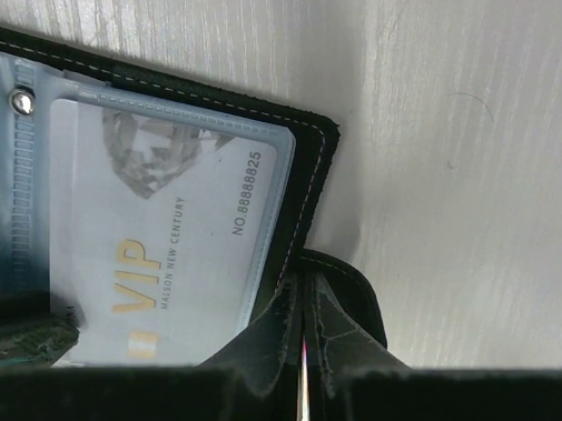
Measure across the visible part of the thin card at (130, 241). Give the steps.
Real size ≈ 5.4 cm
Edge pixels: (52, 228), (255, 262)
Size in pixels = √((255 - 52)² + (262 - 228)²) = 206 px
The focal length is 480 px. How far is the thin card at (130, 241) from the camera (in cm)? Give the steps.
Depth = focal length × real size / size in pixels = 480 × 5.4 / 206 = 12.6 cm
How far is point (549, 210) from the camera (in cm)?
14.5
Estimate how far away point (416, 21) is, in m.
0.12
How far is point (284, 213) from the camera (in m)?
0.13
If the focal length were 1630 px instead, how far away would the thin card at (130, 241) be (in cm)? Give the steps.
Depth = focal length × real size / size in pixels = 1630 × 5.4 / 206 = 42.7 cm
